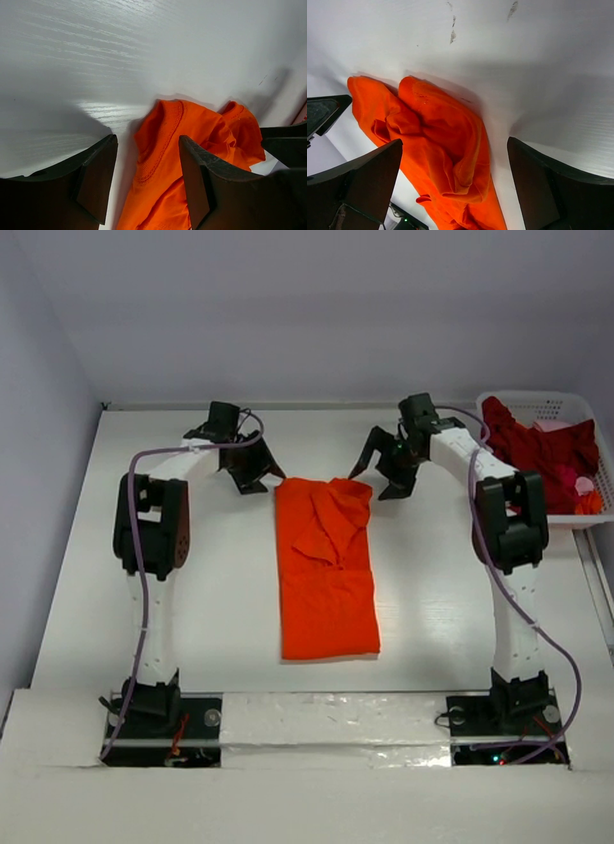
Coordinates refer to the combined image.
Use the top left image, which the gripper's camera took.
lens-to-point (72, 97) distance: 0.114 m.
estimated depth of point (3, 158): 0.107 m.
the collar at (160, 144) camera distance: 0.164 m.
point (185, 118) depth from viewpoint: 0.176 m.
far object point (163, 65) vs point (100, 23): Point (163, 65).
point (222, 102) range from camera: 0.223 m.
